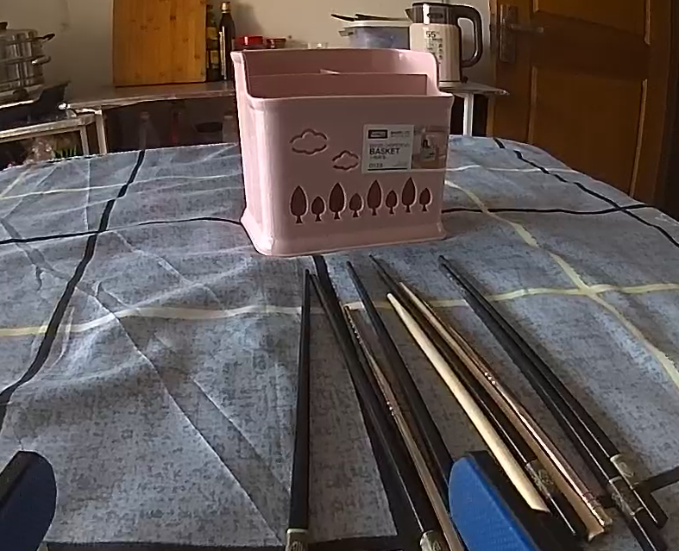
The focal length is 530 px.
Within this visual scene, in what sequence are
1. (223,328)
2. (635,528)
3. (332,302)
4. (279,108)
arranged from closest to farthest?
(635,528), (223,328), (332,302), (279,108)

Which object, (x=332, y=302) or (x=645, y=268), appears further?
(x=645, y=268)

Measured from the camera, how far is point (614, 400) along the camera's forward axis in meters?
0.226

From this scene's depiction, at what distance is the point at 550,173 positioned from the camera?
0.619 m

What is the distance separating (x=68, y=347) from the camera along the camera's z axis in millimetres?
251

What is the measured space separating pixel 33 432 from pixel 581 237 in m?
0.405

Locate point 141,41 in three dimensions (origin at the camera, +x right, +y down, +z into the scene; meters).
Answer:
(-0.610, -0.768, 1.510)

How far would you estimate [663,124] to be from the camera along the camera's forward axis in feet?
5.502

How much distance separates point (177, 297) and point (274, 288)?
5.8 centimetres

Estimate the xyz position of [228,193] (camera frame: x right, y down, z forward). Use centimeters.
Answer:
(-10.1, -7.6, 47.8)

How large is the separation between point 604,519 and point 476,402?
0.081 meters

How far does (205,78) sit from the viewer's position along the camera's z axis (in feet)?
5.184

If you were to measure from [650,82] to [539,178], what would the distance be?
1.492 m

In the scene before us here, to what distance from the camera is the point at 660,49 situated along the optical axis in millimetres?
1548

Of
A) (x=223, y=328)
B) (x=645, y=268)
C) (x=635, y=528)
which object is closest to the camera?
(x=635, y=528)

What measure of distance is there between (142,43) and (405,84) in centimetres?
143.6

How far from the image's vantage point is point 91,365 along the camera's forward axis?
0.781ft

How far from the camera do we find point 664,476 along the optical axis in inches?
7.13

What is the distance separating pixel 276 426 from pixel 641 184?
1.996 m

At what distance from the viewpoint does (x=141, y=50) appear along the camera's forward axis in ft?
4.982

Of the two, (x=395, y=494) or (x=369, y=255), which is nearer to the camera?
(x=395, y=494)

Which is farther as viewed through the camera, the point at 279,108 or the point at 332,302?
the point at 279,108

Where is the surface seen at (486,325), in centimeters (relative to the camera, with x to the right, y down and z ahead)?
(8.2, 2.7, 28.8)
